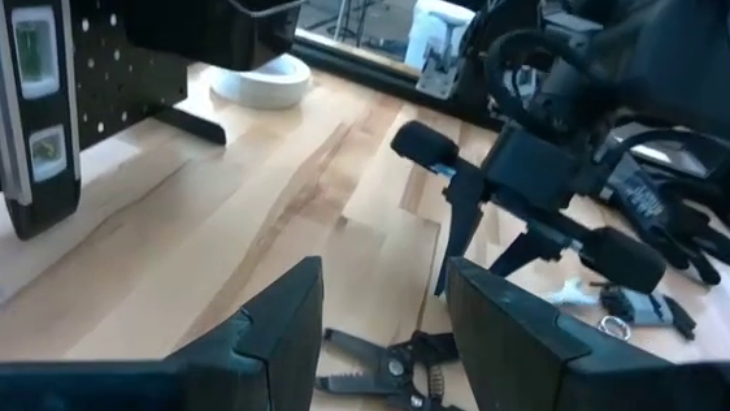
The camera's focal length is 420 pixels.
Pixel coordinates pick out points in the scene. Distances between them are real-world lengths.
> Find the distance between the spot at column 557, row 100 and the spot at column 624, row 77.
The distance is about 56 mm.
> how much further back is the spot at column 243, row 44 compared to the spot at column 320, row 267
161 mm farther.
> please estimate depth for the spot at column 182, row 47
Roughly 277 mm.
